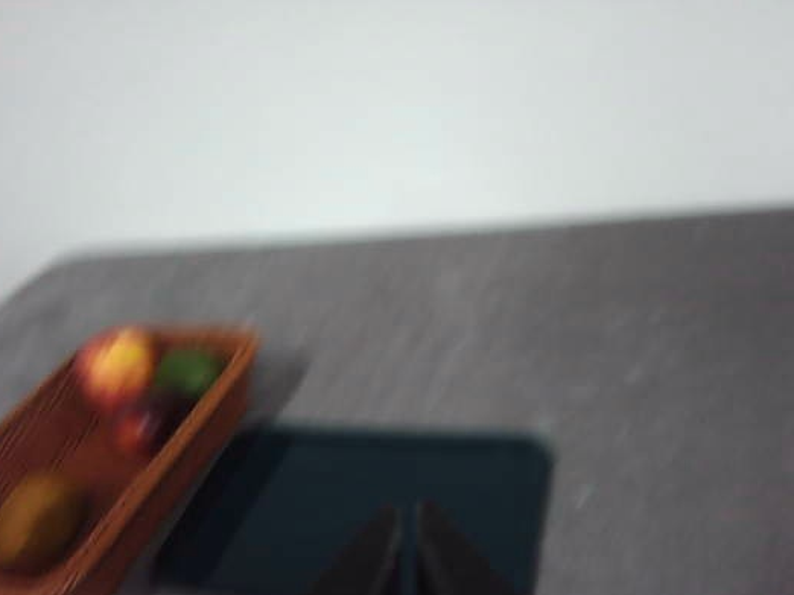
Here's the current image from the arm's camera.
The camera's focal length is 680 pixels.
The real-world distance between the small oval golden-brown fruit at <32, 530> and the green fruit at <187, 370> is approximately 6.4 inches.
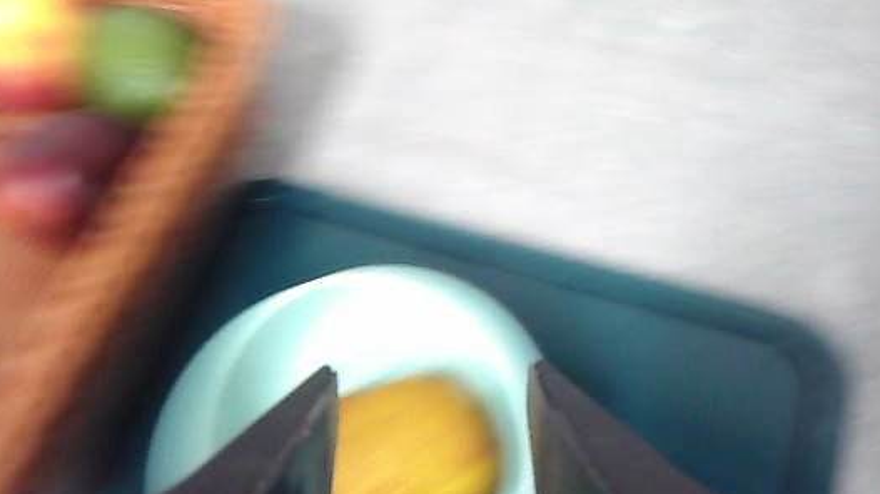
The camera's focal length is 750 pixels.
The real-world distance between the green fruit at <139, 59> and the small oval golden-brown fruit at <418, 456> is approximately 7.8 inches.
